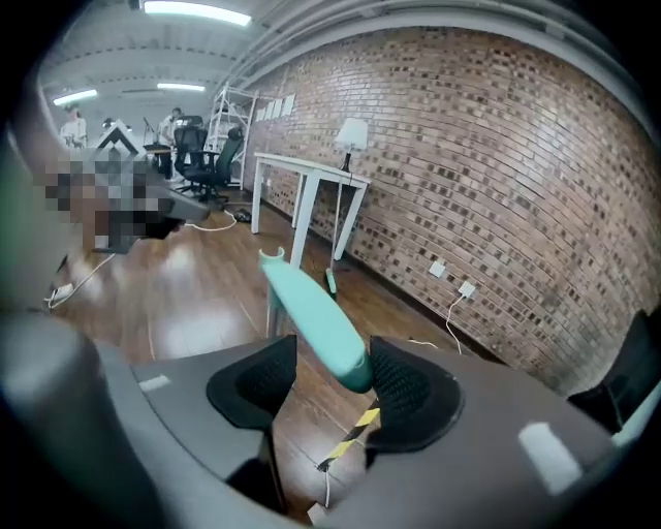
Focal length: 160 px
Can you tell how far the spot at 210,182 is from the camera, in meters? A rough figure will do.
1.54 meters
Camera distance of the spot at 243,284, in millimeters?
896 millimeters
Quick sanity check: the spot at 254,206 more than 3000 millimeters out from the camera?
no
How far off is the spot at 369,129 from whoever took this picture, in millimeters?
1016 millimeters
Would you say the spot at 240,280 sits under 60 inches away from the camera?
yes
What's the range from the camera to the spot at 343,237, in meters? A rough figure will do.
1.35 meters
